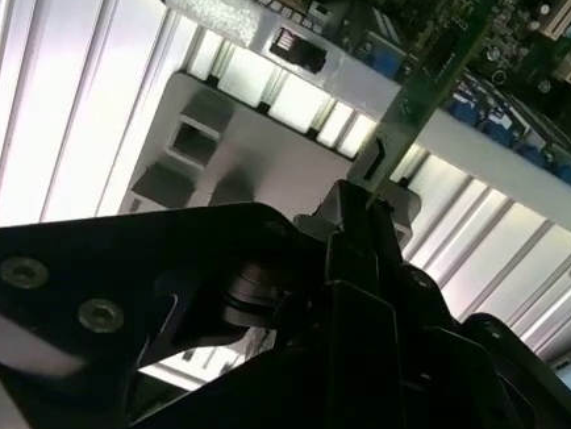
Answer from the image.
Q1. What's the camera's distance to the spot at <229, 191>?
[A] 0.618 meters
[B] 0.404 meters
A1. [B]

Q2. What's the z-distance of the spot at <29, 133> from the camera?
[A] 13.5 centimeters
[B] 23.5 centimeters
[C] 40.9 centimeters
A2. [C]

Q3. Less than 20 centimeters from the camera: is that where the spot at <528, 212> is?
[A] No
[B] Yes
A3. [A]

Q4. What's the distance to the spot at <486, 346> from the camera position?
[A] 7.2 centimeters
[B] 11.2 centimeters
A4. [B]

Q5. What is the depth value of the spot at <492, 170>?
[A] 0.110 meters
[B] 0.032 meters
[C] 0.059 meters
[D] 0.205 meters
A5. [D]

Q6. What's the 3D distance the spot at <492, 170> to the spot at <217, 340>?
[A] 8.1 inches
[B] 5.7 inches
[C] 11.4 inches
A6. [B]

